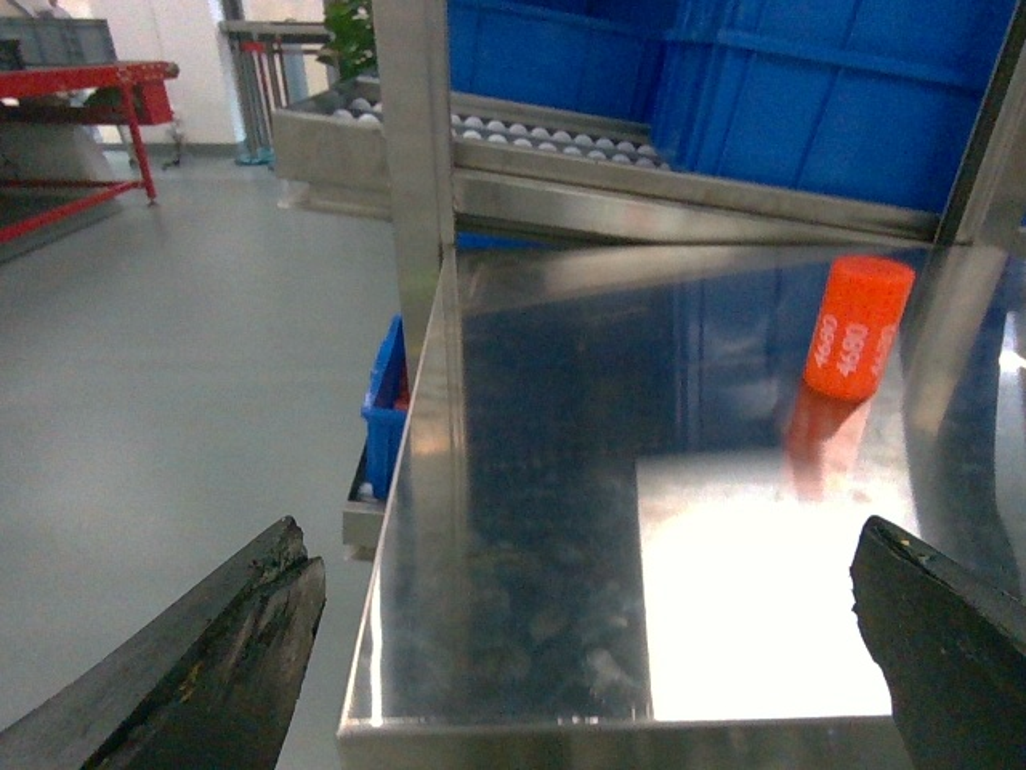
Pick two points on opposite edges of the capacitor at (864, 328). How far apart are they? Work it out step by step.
Actual size ≈ 4.6 cm
Opposite edges: (819, 315), (894, 338)
Apparent size = √((894 - 819)² + (338 - 315)²) = 78 px
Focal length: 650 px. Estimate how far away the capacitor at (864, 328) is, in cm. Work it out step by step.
Depth = focal length × actual size / apparent size = 650 × 4.6 / 78 = 38.3 cm
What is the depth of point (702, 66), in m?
0.77
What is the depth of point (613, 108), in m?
1.18
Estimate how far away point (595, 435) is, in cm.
38.4
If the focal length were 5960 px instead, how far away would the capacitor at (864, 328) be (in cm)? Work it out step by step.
Depth = focal length × actual size / apparent size = 5960 × 4.6 / 78 = 351.5 cm
